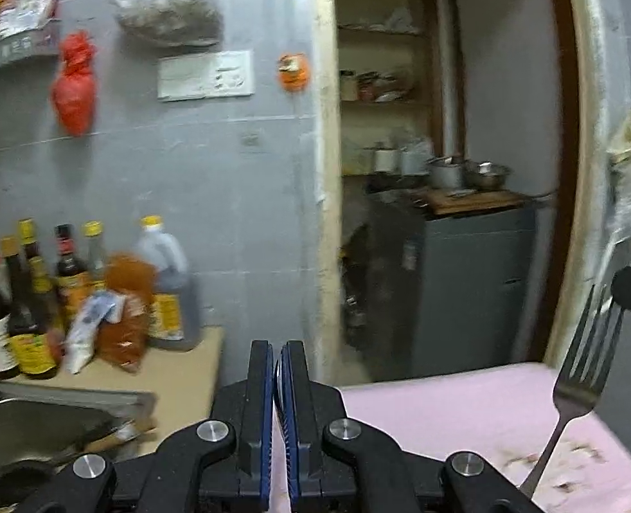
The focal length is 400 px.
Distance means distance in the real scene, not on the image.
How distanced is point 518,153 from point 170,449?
63.75 inches

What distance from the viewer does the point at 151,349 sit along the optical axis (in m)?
0.705

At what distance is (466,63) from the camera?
66.40 inches

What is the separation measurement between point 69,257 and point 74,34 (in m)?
0.435

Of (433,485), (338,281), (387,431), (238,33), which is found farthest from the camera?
(338,281)

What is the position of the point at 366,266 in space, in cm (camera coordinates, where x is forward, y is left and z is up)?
(177.3, -23.0, -4.5)

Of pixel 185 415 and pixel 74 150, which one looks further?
pixel 74 150

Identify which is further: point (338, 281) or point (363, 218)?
point (363, 218)

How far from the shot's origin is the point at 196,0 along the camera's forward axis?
52.8cm

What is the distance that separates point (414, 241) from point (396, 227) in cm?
14.8

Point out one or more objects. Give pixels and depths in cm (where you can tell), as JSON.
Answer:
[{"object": "bottles", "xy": [24, 319], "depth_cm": 54.0}, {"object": "fork", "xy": [578, 370]}]

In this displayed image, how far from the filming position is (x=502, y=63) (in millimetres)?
1381

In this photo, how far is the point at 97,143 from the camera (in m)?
0.654

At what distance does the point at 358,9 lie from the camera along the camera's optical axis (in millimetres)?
1837

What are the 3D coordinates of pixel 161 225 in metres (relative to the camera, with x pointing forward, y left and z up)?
(0.671, 0.275, 0.055)

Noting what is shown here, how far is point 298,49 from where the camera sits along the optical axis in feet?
2.160

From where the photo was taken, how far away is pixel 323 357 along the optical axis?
2.866 feet

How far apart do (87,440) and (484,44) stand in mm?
1930
